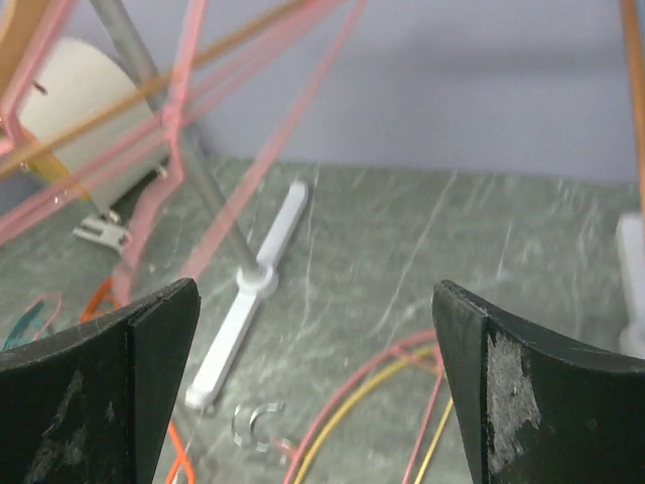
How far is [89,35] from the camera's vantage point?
2.095 feet

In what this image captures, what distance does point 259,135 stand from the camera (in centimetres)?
73.2

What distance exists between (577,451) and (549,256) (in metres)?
0.556

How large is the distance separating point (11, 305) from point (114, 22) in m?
0.561

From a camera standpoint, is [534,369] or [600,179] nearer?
[534,369]

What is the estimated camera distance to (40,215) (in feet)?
2.430

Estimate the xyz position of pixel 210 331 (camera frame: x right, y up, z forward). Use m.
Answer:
(-0.169, -0.129, 0.556)

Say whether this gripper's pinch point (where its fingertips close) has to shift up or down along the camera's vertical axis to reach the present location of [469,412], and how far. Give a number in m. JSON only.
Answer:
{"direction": "down", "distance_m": 0.032}

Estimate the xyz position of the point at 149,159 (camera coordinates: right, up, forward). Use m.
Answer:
(-0.318, 0.140, 0.695)

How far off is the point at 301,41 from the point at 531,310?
0.484 meters

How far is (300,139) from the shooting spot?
2.350 ft

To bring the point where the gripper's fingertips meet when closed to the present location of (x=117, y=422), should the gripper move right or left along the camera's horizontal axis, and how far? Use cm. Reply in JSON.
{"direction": "left", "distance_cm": 4.7}

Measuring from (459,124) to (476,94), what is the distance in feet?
0.187

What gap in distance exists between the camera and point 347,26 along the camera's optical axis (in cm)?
53.8

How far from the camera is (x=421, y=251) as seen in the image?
1.925ft

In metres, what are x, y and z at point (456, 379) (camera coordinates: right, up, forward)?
(0.039, -0.043, 0.121)

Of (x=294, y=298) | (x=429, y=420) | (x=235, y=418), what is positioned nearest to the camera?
(x=429, y=420)

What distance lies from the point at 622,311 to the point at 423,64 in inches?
16.26

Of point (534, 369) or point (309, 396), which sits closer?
point (534, 369)

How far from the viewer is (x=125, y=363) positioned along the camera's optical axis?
0.097 m

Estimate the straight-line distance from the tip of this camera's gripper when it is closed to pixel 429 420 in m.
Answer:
0.372

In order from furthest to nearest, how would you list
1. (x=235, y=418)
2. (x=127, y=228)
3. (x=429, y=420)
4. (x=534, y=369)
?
(x=127, y=228)
(x=235, y=418)
(x=429, y=420)
(x=534, y=369)

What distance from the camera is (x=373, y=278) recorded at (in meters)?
0.570

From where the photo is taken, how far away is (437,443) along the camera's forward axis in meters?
0.434

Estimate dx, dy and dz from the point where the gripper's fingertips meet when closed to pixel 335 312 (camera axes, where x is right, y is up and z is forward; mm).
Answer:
(10, -84, 398)

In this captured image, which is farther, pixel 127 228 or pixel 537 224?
pixel 127 228

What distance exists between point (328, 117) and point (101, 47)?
0.394 metres
